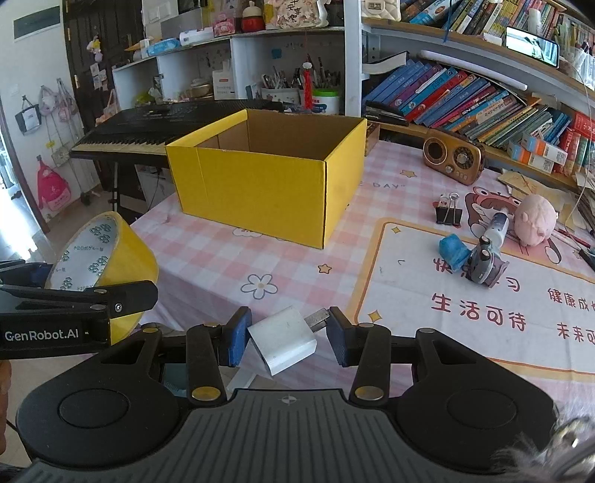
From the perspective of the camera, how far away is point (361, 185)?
47.3cm

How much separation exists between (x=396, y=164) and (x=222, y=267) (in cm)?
42.9

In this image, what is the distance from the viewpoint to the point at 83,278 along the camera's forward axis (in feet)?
0.58

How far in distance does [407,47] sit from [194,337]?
978 millimetres

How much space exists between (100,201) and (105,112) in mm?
851

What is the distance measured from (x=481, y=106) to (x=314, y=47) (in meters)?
0.62

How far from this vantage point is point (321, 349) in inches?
10.16

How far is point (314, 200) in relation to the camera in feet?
0.99

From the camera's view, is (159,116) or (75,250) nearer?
(75,250)

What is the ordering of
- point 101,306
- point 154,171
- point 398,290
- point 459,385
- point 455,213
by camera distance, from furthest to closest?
point 154,171, point 455,213, point 398,290, point 101,306, point 459,385

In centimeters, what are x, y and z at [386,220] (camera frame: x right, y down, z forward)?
(14.7, -4.0, 39.2)

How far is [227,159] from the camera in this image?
322 mm

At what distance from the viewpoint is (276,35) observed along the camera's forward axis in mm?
802

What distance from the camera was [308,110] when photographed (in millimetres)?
801

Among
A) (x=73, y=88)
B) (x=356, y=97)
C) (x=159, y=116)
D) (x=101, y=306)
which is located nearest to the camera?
(x=101, y=306)

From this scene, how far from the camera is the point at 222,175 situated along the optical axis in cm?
34.1

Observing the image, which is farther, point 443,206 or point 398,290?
point 443,206

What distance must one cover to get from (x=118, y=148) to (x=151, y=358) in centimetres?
92.5

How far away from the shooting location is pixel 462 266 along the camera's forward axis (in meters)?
0.31

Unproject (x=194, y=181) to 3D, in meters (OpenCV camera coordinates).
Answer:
(-0.132, -0.093, 0.370)

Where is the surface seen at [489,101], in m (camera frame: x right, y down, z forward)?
(0.536, -0.388, 0.514)

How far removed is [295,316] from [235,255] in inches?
9.01

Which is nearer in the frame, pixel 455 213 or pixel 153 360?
pixel 153 360
